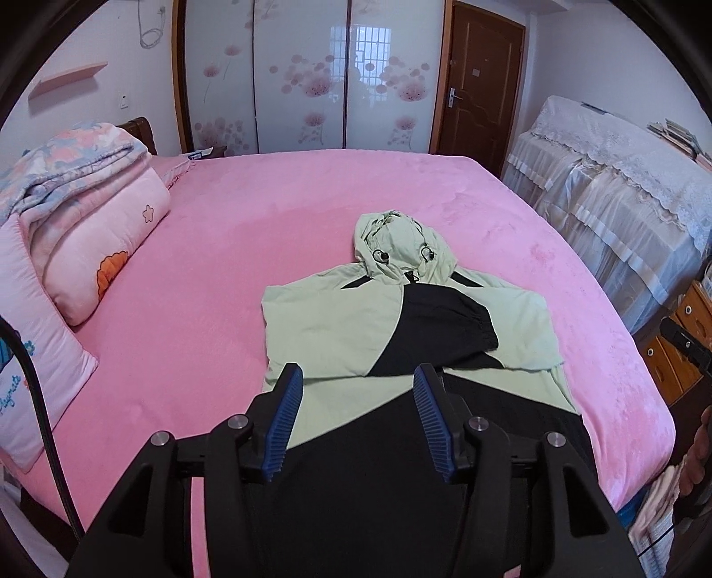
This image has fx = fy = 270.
What depth would a depth sensor at the camera report for the spot at (504, 229)? Give it in inches. Leave out the unit.
30.3

Along the viewing direction, how far away is the bedspread at (276, 209)? Give it in inches. Leave out the unit.
31.5

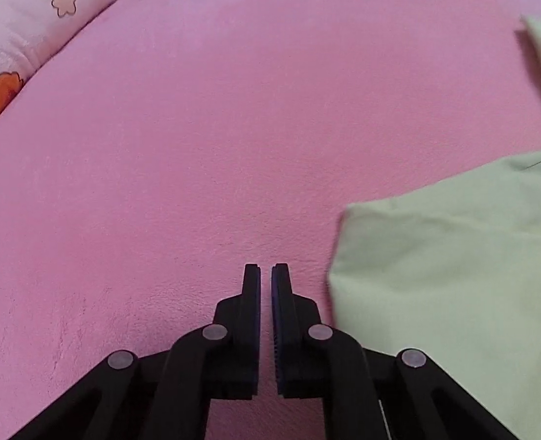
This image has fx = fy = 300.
What depth would a depth sensor at the camera report for the big pink bed at (237, 86)? Give it in inches. Leave out the unit.
9.1

Along the viewing direction, how far away is the spot at (380, 302)? Give it in inches. Leave out the unit.
5.1

